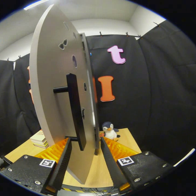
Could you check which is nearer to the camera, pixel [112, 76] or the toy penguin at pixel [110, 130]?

toy penguin at pixel [110, 130]

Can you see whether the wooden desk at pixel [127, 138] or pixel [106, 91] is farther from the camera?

pixel [106, 91]

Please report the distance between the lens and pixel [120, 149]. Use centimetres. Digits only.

9.7

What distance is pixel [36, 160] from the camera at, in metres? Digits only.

0.050

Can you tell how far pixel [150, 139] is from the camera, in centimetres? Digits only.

91.6

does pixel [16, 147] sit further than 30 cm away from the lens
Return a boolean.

True

